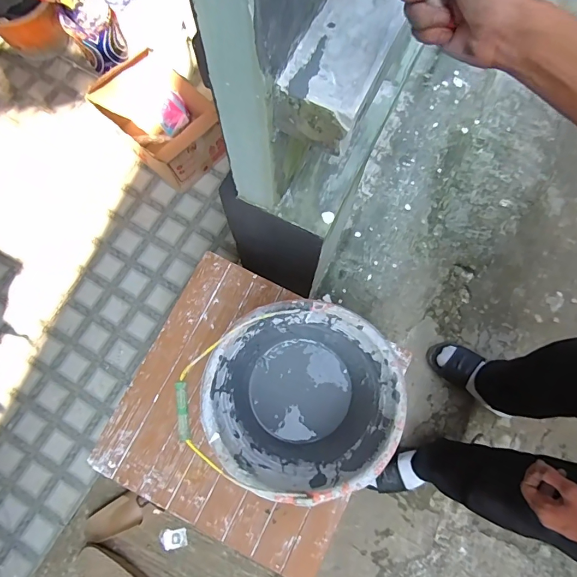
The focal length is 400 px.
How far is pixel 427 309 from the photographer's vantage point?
1.231m

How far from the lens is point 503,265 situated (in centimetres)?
126.9

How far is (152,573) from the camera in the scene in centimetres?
107.2

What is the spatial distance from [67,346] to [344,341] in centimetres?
95.5

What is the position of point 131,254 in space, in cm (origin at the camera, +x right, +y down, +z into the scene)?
(-50.1, -10.7, 127.9)

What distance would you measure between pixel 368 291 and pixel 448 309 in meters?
0.261

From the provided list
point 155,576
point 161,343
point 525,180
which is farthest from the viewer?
point 525,180

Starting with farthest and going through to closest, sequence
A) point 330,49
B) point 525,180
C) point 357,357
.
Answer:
point 525,180, point 357,357, point 330,49

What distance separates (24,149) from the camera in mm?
1372

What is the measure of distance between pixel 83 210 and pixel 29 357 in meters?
0.493

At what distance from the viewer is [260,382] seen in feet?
2.424

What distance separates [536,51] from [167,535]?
1.291 meters

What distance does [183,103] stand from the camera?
1348 mm

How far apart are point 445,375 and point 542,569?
0.566 m

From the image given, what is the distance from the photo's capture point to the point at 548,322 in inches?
48.91

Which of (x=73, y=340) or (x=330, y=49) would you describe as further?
(x=73, y=340)

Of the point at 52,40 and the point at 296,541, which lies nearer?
the point at 296,541

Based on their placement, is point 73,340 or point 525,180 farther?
point 525,180

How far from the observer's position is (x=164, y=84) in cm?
130.6

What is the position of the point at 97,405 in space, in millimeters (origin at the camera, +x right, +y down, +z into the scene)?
(-565, 349, 1178)

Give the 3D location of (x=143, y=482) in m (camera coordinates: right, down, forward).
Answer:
(-0.261, 0.349, 0.711)

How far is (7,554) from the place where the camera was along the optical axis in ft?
3.541

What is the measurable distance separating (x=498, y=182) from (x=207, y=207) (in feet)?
3.234
